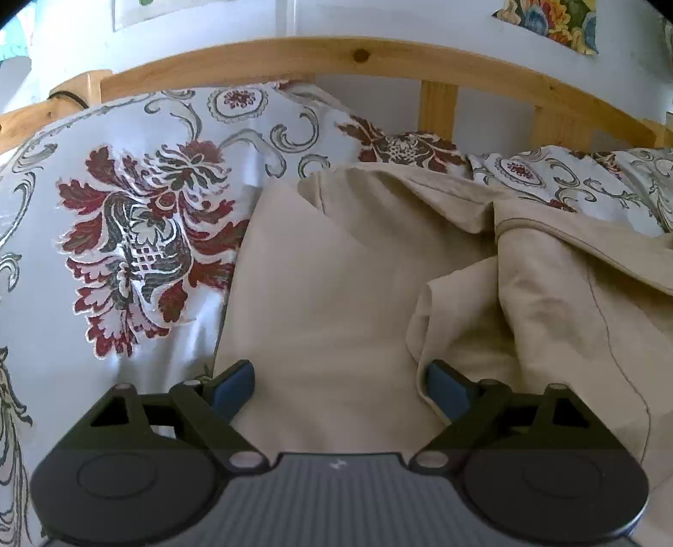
Distance from camera to the floral bedspread at (136,234): does it exceed 9cm? True or false?
true
Give me the depth of the surface at (482,153). In centimetres, please. Roughly is fine.
~41cm
Between the surface at (204,418) and the surface at (130,206), how much farther out is the latter? In centimetres, please. Roughly is fine.
~10cm
How much extra distance from the camera does the wooden bed rail at (293,54) have compared with the surface at (566,465)? In centimetres, please. Roughly is fine.
~29cm
Need depth of the surface at (79,344) from the camera. In centimetres, please. Roughly is fine.
~12cm
Quick one: depth of the surface at (304,228)? In centimetres, please. Roughly is fine.
~20cm
I'd like the distance from the camera to the surface at (68,316). In centimetres, please. Roughly is fine.
~12cm
